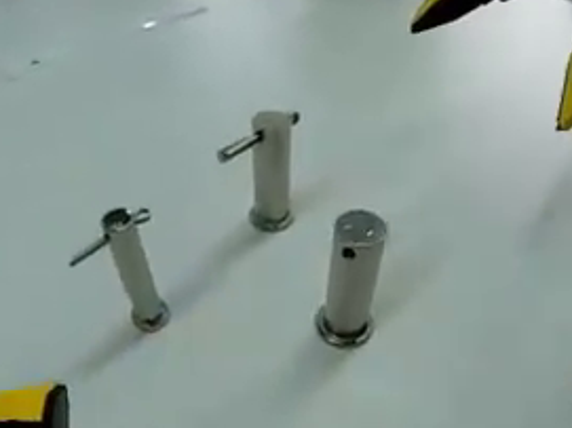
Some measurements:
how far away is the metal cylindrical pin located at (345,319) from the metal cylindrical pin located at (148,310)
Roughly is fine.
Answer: 3 in
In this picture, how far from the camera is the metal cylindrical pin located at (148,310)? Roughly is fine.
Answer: 7 in
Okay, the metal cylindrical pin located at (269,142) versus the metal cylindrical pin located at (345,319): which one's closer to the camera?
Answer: The metal cylindrical pin located at (345,319)
